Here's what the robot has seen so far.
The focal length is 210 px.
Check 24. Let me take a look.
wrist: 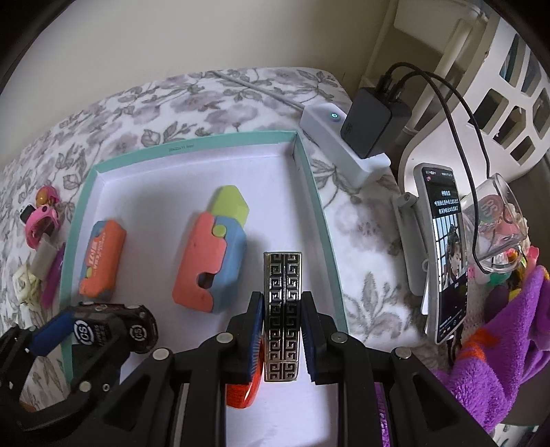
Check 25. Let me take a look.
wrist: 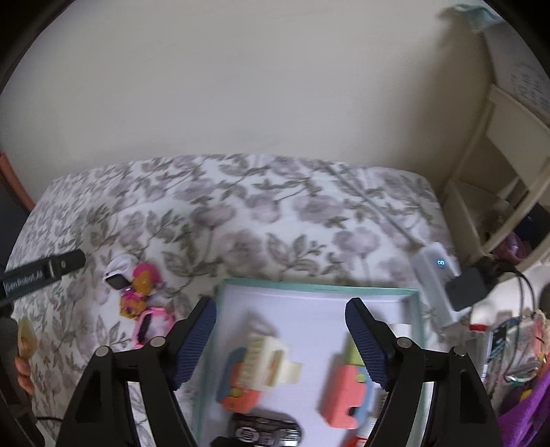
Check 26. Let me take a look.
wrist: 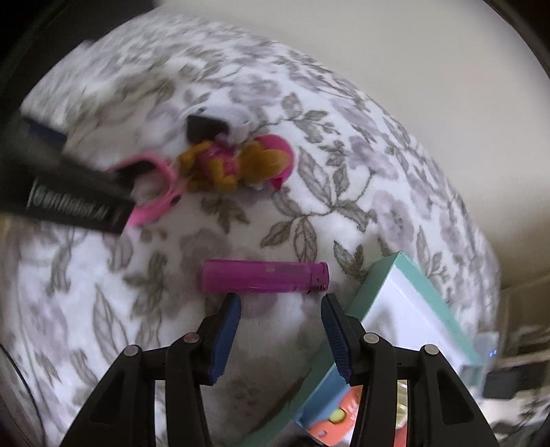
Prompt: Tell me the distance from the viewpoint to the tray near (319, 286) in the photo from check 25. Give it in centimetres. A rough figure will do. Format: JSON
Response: {"estimate_cm": 22}

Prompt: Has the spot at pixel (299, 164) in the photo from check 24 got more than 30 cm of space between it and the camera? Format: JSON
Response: {"estimate": false}

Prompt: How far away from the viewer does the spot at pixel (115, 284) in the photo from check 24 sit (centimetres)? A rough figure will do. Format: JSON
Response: {"estimate_cm": 14}

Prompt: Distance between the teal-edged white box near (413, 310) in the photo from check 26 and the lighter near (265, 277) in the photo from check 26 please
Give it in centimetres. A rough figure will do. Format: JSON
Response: {"estimate_cm": 14}

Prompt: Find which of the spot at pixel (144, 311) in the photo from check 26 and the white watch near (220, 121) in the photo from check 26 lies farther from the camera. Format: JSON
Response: {"estimate": "white watch near (220, 121) in the photo from check 26"}

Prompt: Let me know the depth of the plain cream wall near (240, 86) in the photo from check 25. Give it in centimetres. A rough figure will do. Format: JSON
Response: {"estimate_cm": 29}

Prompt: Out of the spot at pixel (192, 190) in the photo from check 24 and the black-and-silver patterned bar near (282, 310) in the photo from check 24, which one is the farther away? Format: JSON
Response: {"estimate": "spot at pixel (192, 190) in the photo from check 24"}

